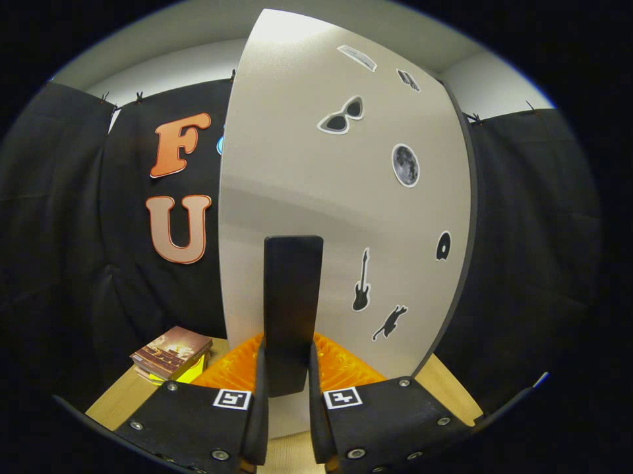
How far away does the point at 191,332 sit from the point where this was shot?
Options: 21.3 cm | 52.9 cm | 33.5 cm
52.9 cm

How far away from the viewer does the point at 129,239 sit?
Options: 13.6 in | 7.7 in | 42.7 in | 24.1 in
24.1 in

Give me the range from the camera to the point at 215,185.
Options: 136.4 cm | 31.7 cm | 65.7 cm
65.7 cm

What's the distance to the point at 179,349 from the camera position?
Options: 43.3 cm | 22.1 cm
43.3 cm

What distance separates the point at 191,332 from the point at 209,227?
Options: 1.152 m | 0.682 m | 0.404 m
0.404 m

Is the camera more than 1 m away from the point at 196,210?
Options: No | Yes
No

